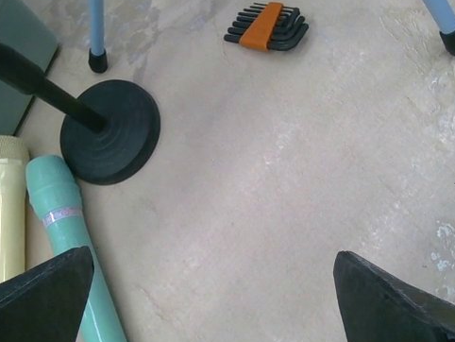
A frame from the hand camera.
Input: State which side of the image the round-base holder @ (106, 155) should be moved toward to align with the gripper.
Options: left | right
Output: right
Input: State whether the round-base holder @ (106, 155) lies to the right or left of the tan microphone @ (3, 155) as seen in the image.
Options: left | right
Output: right
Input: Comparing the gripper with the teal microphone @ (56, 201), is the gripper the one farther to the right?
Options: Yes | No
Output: Yes
